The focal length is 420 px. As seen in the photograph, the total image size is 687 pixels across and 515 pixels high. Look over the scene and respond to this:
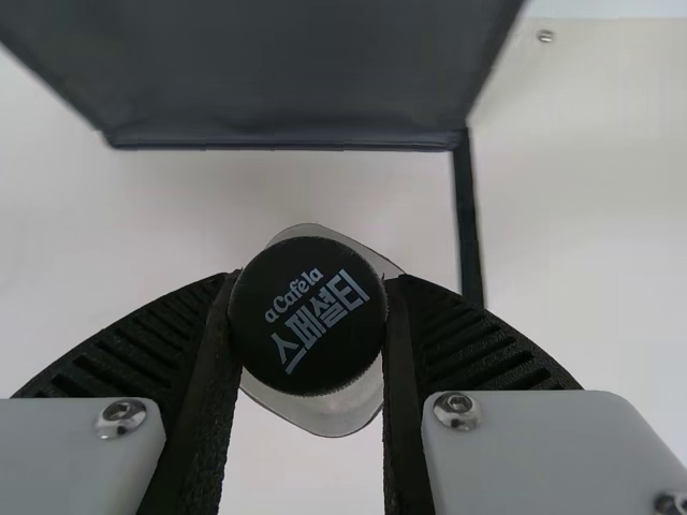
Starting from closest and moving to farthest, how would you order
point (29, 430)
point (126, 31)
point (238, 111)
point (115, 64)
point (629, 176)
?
1. point (29, 430)
2. point (126, 31)
3. point (115, 64)
4. point (238, 111)
5. point (629, 176)

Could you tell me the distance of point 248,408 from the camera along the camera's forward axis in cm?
30.0

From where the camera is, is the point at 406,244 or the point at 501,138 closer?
the point at 406,244

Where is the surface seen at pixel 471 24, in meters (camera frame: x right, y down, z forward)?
(0.070, -0.127, 0.228)

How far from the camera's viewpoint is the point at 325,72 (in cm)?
26.7

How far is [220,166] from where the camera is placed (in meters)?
0.349

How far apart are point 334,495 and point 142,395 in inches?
10.05

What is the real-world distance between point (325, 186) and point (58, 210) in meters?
0.218

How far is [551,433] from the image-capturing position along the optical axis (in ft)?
0.197

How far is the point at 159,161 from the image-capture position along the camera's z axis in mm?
350

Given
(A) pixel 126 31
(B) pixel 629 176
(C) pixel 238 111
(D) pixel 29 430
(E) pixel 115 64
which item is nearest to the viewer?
(D) pixel 29 430

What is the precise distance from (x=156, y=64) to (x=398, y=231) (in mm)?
203

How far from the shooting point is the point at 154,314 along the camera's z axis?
0.094 metres

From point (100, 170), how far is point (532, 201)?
1.174 feet

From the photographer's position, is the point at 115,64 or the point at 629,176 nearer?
the point at 115,64

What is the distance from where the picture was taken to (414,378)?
0.255 ft

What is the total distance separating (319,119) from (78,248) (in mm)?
215

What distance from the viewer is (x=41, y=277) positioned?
1.064 feet

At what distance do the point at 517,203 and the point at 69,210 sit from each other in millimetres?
364

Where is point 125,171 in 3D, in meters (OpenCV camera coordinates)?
(-0.182, -0.071, 0.348)

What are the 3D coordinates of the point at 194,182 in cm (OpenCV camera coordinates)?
(-12.3, -6.1, 34.5)

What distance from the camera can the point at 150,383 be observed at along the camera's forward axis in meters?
0.076

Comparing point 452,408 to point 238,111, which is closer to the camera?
point 452,408
